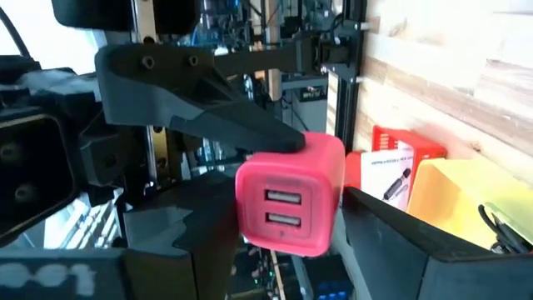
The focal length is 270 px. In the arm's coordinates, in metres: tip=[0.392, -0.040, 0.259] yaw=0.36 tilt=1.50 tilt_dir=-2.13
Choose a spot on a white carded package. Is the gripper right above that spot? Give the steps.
White carded package: at (385, 176)
Going straight down, the gripper lands at: (292, 200)
Error right in the picture ≈ -0.130 m, ignoring height (the point only appears right of the landing spot because of the viewpoint)
Error up in the picture ≈ -0.255 m, ignoring height (the point only appears above the landing spot because of the viewpoint)
Picture right, in the arm's axes = (cos(yaw), sin(yaw)) = (cos(0.36), sin(0.36)) = (0.936, 0.352)
Picture up, in the arm's axes = (-sin(yaw), cos(yaw)) = (-0.352, 0.936)
Move = error right × picture right + error up × picture up = -0.130 × (0.936, 0.352) + (-0.255) × (-0.352, 0.936) = (-0.032, -0.284) m
Target = tip + move = (0.392, -0.040) + (-0.032, -0.284) = (0.360, -0.324) m
Distance to move = √((-0.032)² + (-0.284)²) = 0.286 m
Lined up (within 0.02 m)? 0.286 ≥ 0.02, so no
